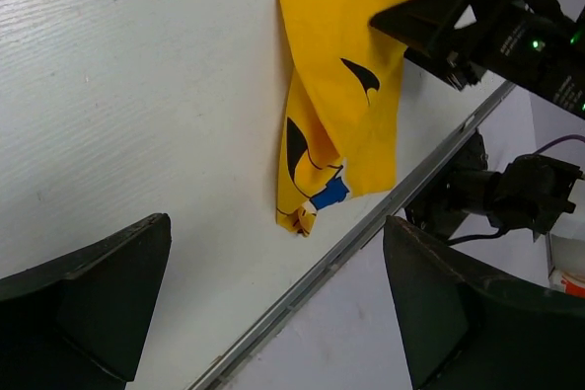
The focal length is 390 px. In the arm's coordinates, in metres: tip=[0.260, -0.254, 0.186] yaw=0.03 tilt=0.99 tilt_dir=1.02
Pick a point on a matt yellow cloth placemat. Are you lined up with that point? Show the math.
Matt yellow cloth placemat: at (338, 141)
Going straight down, the gripper lands at: (130, 183)
Gap right in the picture ≈ 0.159 m
Gap up in the picture ≈ 0.029 m
Picture right, in the arm's axes = (cos(yaw), sin(yaw)) = (cos(0.03), sin(0.03)) = (1.000, 0.030)
Picture up, in the arm's axes = (-sin(yaw), cos(yaw)) = (-0.030, 1.000)
Move = gap right × picture right + gap up × picture up = 0.159 × (1.000, 0.030) + 0.029 × (-0.030, 1.000) = (0.158, 0.034) m
Target = tip + move = (0.260, -0.254) + (0.158, 0.034) = (0.418, -0.220) m
Length of the move = √(0.158² + 0.034²) = 0.162 m
Lined up (within 0.02 m)? 0.162 ≥ 0.02, so no
